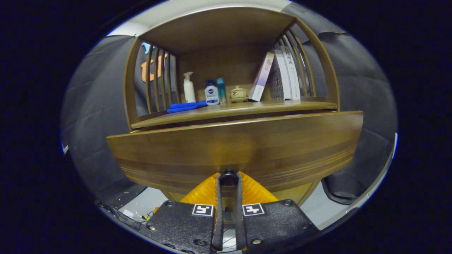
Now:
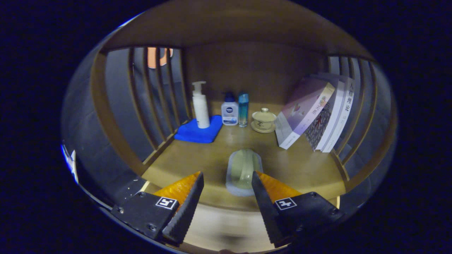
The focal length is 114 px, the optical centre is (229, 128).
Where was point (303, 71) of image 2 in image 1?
[259, 59]
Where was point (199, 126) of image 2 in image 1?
[187, 102]
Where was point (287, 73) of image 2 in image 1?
[248, 62]
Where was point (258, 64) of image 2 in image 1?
[227, 60]
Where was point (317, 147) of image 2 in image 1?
[285, 96]
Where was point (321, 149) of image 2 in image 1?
[290, 97]
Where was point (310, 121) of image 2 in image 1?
[266, 74]
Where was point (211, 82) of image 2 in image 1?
[196, 77]
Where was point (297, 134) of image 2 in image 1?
[261, 86]
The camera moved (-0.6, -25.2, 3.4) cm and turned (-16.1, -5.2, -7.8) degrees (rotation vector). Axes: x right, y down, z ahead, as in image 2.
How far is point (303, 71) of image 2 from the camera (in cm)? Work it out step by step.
In image 1: (259, 59)
Lens distortion: too large to triangulate
Estimated depth ≈ 27.1 cm
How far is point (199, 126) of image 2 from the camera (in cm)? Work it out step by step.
In image 1: (187, 102)
Lens distortion: too large to triangulate
Estimated depth ≈ 37.3 cm
